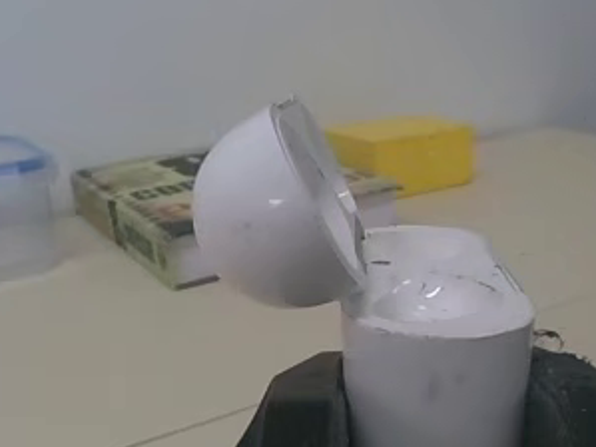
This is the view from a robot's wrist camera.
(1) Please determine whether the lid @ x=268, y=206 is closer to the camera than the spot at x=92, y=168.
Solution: yes
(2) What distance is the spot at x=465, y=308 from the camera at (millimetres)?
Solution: 76 millimetres
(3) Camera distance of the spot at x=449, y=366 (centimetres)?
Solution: 7.3 centimetres
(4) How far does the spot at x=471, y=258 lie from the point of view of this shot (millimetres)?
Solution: 82 millimetres
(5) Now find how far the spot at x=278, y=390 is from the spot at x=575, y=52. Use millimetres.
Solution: 884 millimetres
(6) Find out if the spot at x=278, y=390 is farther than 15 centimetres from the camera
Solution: no
